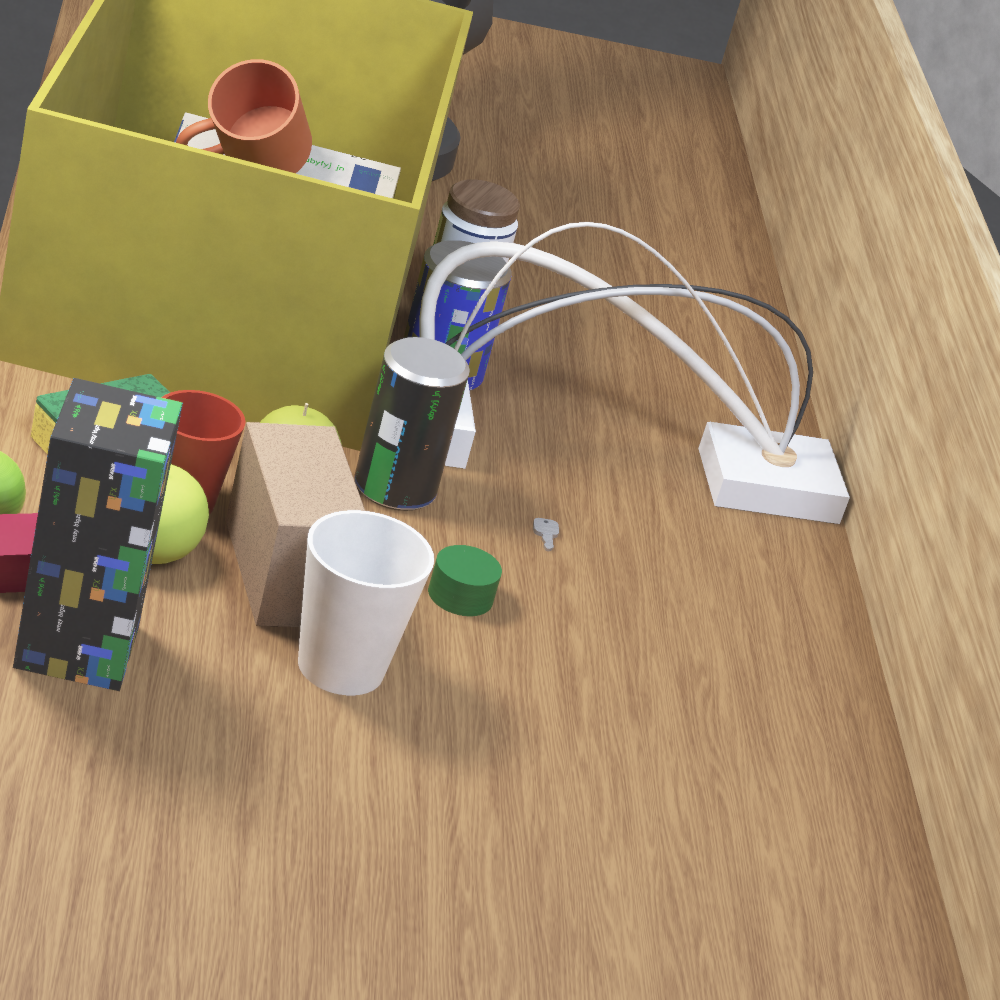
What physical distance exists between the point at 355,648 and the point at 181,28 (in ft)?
2.523

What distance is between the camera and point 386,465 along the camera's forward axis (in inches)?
75.62

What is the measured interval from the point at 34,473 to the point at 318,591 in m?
0.296

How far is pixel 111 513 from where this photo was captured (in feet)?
5.282

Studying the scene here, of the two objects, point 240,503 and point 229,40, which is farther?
point 229,40

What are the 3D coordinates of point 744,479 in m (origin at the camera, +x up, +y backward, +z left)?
(0.017, -2.045, -0.198)

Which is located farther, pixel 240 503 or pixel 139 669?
pixel 240 503

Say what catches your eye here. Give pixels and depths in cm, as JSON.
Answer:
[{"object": "can", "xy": [411, 423], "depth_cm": 189.7}, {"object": "cup", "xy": [355, 611], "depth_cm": 169.0}]

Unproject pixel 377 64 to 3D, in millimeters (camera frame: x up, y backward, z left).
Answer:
(389, -2247, 109)

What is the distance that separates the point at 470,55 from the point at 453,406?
2.912 ft

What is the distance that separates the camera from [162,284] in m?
1.938

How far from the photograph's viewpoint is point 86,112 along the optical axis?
2114 millimetres

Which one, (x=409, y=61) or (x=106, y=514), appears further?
(x=409, y=61)

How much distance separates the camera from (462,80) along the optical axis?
2634mm

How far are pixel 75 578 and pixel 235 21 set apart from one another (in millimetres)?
766

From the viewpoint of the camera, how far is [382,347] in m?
1.950

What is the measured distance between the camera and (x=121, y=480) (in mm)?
1596

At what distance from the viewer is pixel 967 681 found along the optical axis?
5.704 feet
